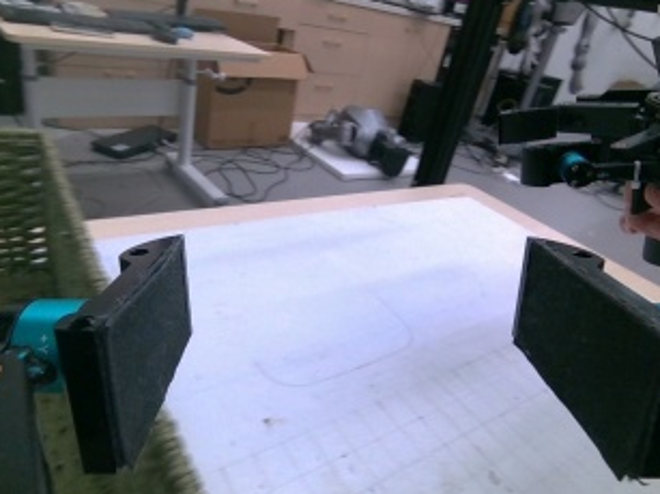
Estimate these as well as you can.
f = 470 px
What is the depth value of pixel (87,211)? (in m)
1.710
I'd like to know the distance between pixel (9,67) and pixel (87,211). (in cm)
115.5
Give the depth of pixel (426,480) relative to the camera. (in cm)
28.6
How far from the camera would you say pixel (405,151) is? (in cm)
255.7
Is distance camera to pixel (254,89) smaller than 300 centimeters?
yep
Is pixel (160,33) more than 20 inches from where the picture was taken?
yep
